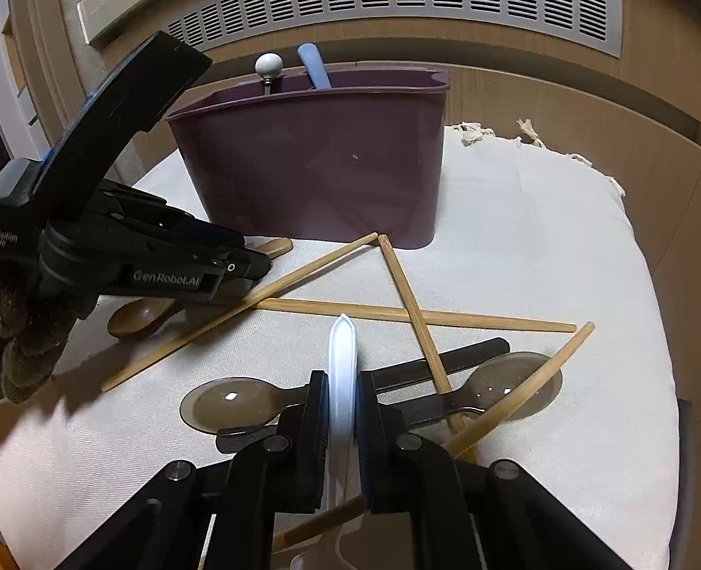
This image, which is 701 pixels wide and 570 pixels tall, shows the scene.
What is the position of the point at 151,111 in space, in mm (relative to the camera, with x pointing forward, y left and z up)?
(91, 75, 67)

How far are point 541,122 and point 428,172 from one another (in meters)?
0.222

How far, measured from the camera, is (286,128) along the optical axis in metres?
0.164

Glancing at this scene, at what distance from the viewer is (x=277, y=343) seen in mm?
169

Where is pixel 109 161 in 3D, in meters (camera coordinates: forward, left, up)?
(0.090, 0.091, 0.048)

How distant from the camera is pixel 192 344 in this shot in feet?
0.569

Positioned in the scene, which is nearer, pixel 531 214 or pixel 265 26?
pixel 531 214

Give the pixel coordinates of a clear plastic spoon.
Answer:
[341,354]

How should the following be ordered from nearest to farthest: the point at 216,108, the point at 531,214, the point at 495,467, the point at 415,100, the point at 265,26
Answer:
1. the point at 495,467
2. the point at 415,100
3. the point at 216,108
4. the point at 531,214
5. the point at 265,26

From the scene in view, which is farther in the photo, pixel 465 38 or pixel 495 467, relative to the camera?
pixel 465 38

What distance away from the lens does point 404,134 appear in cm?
15.2

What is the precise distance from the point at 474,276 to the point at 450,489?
14.9 cm

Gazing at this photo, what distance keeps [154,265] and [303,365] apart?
88mm

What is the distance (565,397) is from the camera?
12.8 centimetres

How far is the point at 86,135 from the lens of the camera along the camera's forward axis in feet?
0.253

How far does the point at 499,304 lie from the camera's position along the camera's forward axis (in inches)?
6.73

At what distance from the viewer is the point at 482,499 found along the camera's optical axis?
0.202ft

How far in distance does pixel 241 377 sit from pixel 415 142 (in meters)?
0.152
